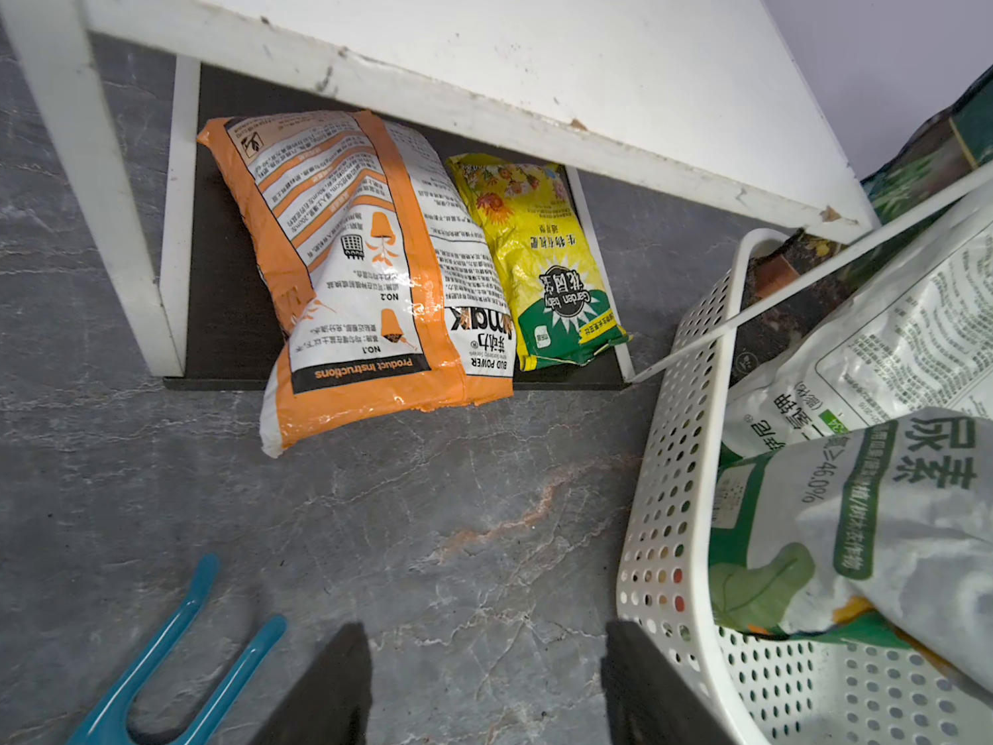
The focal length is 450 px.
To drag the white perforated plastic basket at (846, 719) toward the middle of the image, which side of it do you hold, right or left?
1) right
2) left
2
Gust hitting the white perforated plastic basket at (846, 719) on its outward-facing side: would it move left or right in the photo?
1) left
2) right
1
